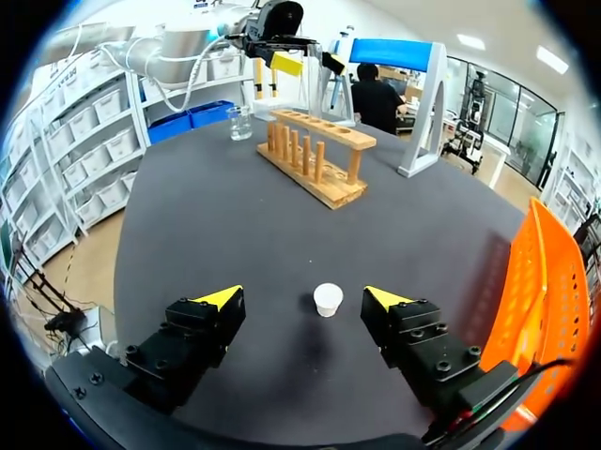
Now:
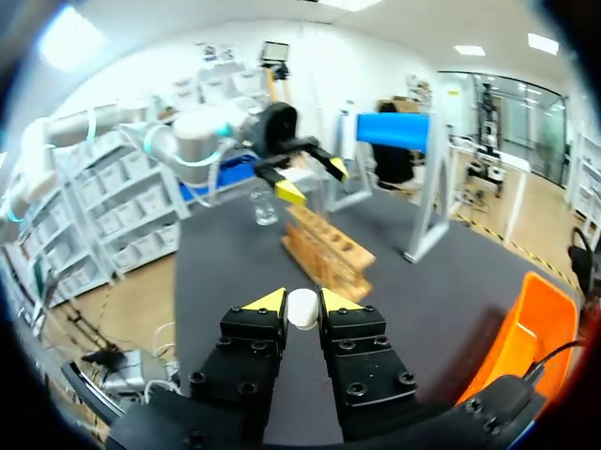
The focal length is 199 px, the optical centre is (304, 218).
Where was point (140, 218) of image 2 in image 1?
[106, 166]
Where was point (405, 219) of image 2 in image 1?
[393, 147]
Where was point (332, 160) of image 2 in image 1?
[332, 55]
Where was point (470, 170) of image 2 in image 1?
[447, 145]
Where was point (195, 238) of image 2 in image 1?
[160, 157]
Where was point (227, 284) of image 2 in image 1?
[190, 189]
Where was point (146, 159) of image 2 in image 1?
[118, 100]
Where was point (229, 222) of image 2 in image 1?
[199, 141]
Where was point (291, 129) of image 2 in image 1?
[294, 23]
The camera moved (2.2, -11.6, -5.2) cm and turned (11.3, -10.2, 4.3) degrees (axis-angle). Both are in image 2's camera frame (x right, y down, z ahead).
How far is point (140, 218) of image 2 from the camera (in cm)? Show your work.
Same point in image 1: (106, 166)
Lens distortion: too large to triangulate
Depth ≈ 154.0 cm
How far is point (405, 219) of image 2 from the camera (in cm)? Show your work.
Same point in image 1: (393, 147)
Lens distortion: too large to triangulate
Depth ≈ 47.3 cm
